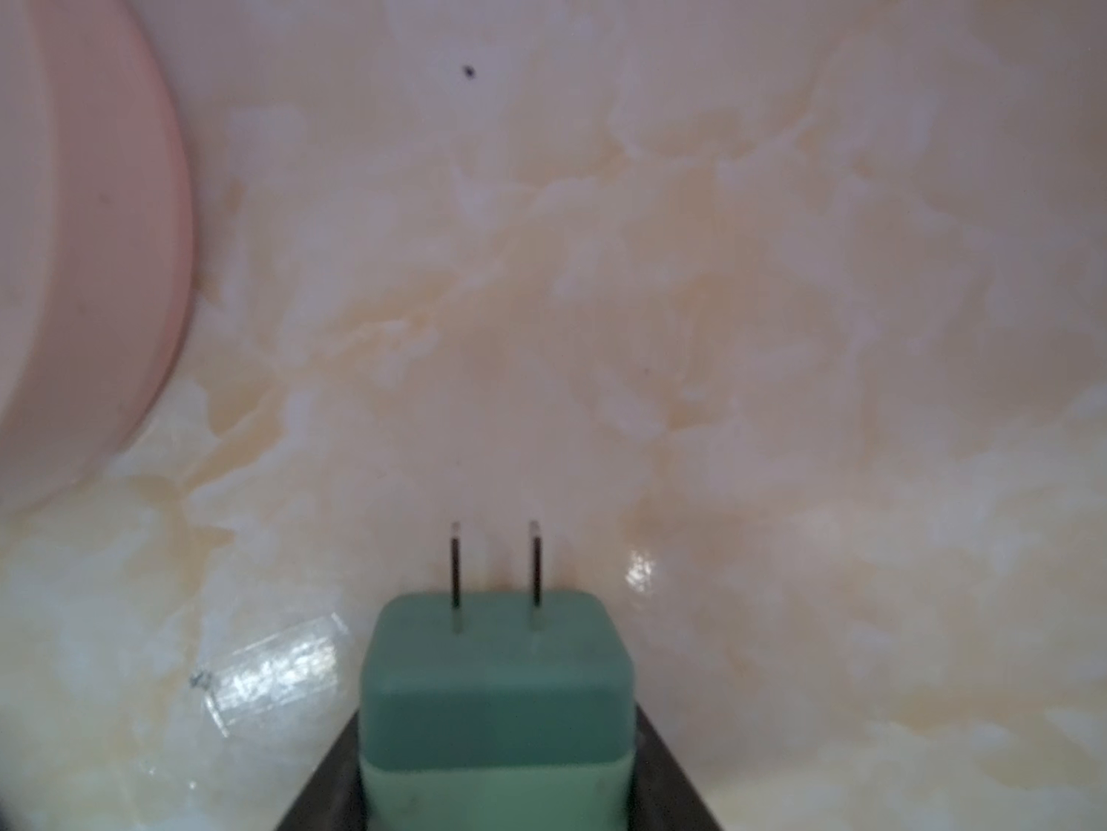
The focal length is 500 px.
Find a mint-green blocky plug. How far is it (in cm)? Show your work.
Pixel: (499, 676)
Edge pixels: (360, 707), (634, 707)
Apparent span = 634 − 360 = 274 px
Real span ≈ 3.9 cm
Depth = focal length × real span ÷ apparent span = 500 × 3.9 ÷ 274 = 7.1 cm
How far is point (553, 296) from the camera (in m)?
0.088
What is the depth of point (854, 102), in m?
0.086
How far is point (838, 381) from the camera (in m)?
0.093
